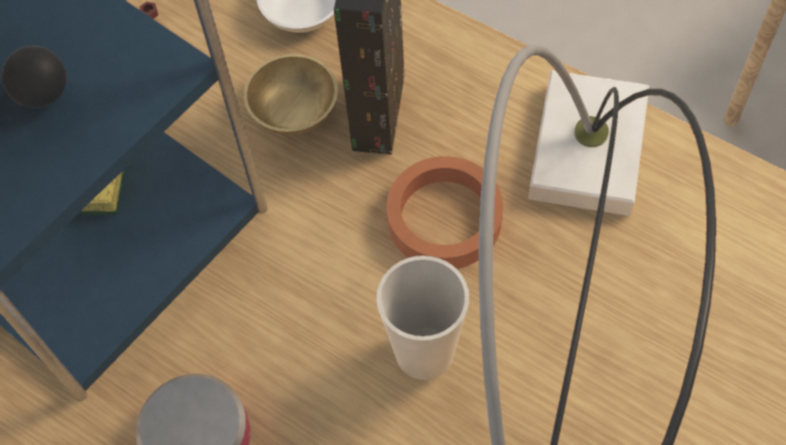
Q: So how far away from us is the ball at column 33, row 76 in this picture? In mm, please. Tell me briefly.
A: 736 millimetres or so.
Q: What's the z-distance of the surface at column 681, row 68 from the camera? In mm, please. Tell me briefly.
A: Somewhere near 2162 millimetres.
Q: I want to know how far the bowl at column 290, row 94 is from the camera. In mm, please. Tell me briefly.
A: Approximately 1022 millimetres.
Q: The box at column 371, row 69 is how far from the camera? In mm, please. Tell me briefly.
A: It's 880 millimetres away.
Q: I want to know how far the surface at column 153, row 186 is from the camera. In mm, please. Tell me briefly.
A: Roughly 967 millimetres from the viewpoint.
Q: dist the ball at column 33, row 76 to the box at column 371, row 69? In mm, please. Tell me briefly.
A: Estimated: 268 millimetres.
Q: Find the distance between the surface at column 257, row 108 and the camera. In mm, please. Tell me briefly.
A: Around 1005 millimetres.
